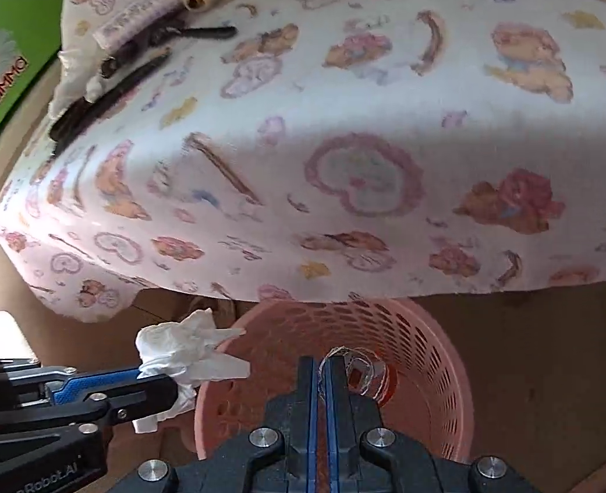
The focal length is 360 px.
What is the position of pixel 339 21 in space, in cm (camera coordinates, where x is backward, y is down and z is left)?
(-12.9, -9.5, -1.4)

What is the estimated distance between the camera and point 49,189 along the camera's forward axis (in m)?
0.170

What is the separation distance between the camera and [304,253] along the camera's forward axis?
0.564ft

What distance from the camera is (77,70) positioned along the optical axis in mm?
217

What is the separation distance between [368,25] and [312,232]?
0.086 metres

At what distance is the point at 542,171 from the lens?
7.8 centimetres

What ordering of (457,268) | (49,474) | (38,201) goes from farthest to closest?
(38,201) > (457,268) > (49,474)

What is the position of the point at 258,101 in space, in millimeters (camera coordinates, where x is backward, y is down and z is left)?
(-116, -50, 16)

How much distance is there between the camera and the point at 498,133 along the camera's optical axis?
3.09 inches

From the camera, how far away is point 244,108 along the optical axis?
0.117 meters

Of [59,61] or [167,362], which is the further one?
[59,61]

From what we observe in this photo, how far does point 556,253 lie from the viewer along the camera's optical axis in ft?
0.333

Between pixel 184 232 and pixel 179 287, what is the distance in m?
0.072

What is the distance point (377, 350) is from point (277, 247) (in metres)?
0.301

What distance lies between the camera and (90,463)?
86 mm

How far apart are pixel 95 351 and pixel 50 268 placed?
0.175 metres

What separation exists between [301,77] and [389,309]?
22.9cm

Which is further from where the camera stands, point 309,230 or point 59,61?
point 59,61

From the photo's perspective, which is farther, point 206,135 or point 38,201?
point 38,201

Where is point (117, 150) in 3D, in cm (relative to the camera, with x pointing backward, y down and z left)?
(-14.6, -4.5, 8.6)

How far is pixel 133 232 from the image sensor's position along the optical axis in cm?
18.0

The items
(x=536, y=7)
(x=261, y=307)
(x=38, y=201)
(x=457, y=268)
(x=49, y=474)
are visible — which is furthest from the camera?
(x=261, y=307)

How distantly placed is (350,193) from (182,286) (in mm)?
159
